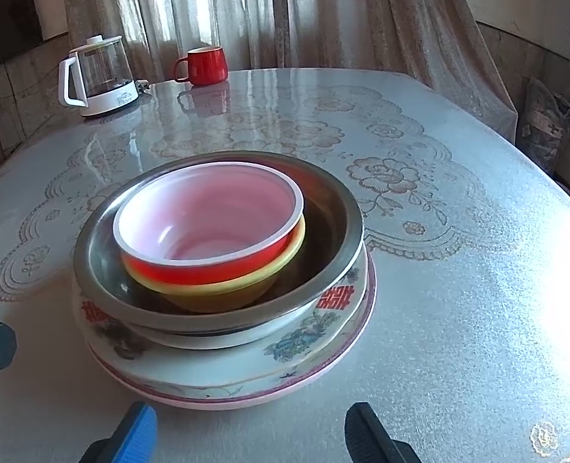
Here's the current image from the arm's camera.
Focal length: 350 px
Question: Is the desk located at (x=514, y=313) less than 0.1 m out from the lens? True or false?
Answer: false

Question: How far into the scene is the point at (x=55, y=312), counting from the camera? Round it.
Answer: roughly 23 cm

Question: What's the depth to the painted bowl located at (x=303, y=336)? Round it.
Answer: roughly 17 cm

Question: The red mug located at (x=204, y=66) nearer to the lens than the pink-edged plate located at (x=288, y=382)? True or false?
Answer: false

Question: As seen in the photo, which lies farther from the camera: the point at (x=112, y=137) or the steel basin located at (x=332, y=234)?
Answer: the point at (x=112, y=137)

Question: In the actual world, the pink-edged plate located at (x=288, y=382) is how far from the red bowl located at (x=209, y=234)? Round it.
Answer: roughly 13 cm

